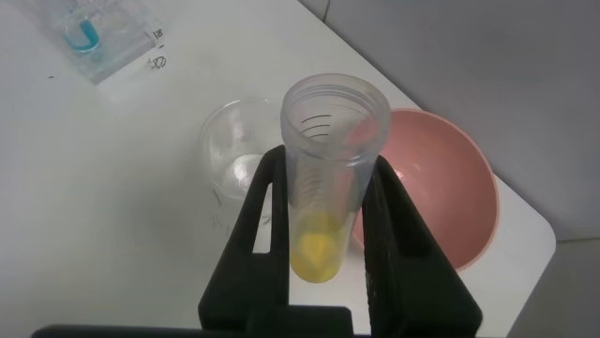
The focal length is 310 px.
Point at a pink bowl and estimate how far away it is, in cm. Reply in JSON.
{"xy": [436, 159], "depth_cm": 31.1}
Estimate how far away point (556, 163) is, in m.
0.302
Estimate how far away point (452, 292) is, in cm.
6.9
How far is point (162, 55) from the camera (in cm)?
34.7
